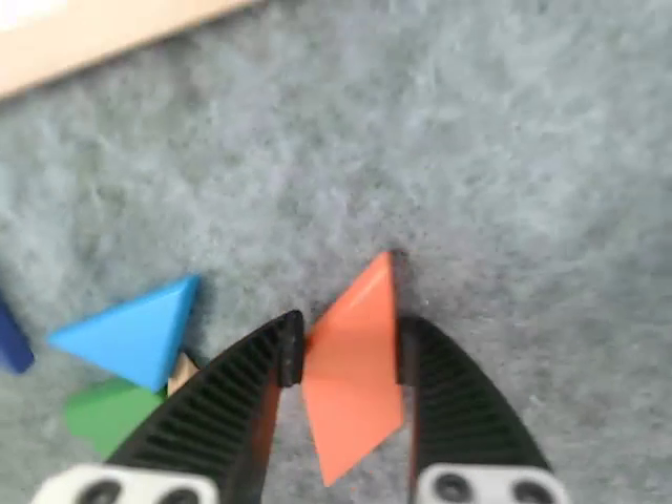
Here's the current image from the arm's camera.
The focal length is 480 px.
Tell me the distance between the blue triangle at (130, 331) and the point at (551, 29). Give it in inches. 4.6 inches.
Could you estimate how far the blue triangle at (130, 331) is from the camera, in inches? 4.9 inches.
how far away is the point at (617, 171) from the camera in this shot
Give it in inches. 3.9 inches.
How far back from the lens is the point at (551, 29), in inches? 3.4 inches.
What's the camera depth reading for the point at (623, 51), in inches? 3.4 inches.
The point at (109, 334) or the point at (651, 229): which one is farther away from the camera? The point at (109, 334).
